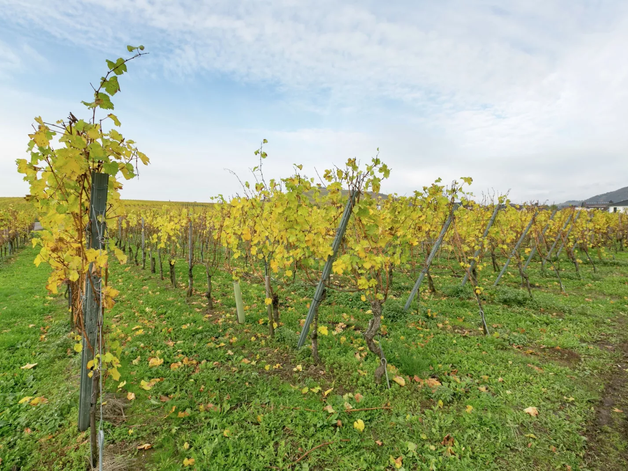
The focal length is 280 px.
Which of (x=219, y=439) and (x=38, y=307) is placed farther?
(x=38, y=307)

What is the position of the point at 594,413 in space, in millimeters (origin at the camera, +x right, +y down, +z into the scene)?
(3048, 1935, 3055)

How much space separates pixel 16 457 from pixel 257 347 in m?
2.57

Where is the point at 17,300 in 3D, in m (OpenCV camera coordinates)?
(-6.74, 1.49, 6.44)

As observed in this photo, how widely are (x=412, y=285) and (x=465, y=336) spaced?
3.19 m

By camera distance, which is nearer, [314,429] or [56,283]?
[56,283]

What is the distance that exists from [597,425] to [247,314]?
5.07 meters

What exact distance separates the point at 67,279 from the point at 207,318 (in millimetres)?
2668

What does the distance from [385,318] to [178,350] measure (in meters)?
3.65

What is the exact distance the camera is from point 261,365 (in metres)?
3.88

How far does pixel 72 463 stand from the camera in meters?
2.37

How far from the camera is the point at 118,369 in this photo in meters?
3.82

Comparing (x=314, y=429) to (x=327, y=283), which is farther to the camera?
(x=327, y=283)

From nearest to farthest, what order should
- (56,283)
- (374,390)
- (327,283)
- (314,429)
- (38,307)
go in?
(56,283)
(314,429)
(374,390)
(327,283)
(38,307)

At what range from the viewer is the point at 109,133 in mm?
2157

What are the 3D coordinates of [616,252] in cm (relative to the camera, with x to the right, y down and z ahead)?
(1552, 91, 1445)

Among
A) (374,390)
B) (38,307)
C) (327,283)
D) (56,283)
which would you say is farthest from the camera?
(38,307)

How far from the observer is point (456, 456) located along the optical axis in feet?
8.26

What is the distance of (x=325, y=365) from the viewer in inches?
153

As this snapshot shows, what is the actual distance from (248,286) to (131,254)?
7.59m

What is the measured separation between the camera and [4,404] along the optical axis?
3.10 metres

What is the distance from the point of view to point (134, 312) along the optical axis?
5.77 metres

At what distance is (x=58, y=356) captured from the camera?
4066 mm
